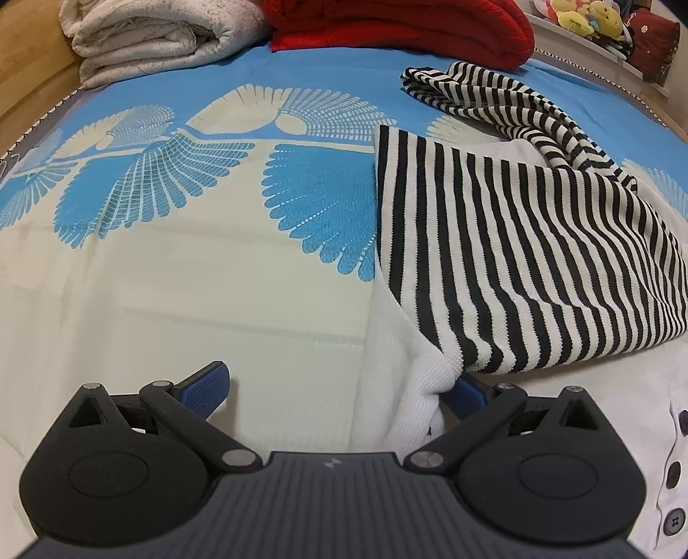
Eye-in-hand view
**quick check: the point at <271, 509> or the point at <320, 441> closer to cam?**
The point at <271, 509>

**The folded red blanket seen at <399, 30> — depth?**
Approx. 480mm

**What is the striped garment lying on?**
The patterned bed cover

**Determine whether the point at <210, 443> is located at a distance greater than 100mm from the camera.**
No

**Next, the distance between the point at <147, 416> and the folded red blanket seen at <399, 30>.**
Approx. 711mm

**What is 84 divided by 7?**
84 divided by 7 is 12.

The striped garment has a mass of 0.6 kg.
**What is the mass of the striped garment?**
0.6 kg

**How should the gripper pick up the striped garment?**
Pinch the fabric gently and lift slowly

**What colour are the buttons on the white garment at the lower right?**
The buttons are black.

